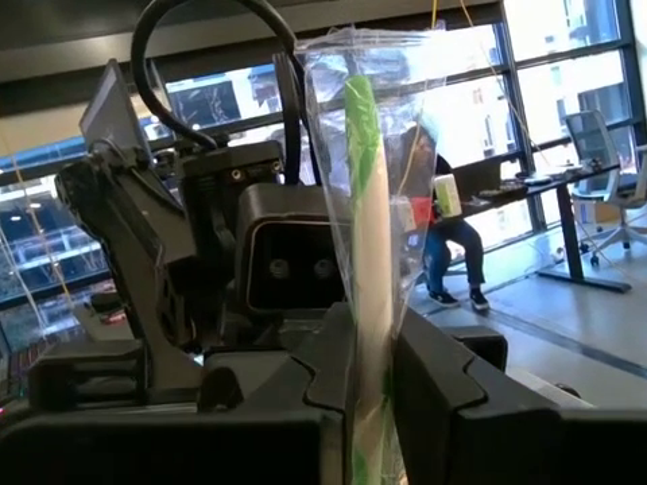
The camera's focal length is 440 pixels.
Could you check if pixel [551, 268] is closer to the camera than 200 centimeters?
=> No.
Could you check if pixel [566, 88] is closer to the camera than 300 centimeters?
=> No.
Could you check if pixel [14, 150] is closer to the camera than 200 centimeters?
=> No.
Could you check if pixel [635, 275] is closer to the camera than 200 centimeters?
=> No.
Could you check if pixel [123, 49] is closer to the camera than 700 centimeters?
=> Yes.
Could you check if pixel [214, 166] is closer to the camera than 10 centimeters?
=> No.
